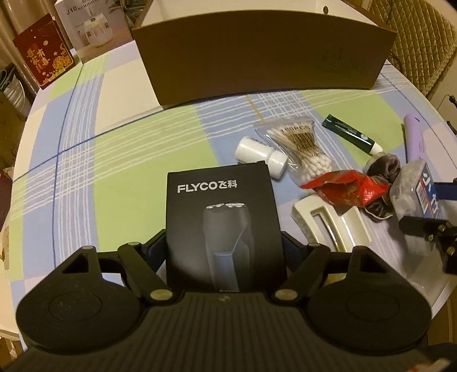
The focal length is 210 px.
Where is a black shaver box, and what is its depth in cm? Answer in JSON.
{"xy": [222, 226], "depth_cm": 13.3}
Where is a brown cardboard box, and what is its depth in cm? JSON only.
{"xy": [199, 49], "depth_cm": 19.3}
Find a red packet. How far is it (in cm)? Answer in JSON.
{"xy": [351, 187], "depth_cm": 14.0}
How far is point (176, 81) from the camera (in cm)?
22.9
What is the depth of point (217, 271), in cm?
12.1
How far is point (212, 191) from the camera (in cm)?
14.6
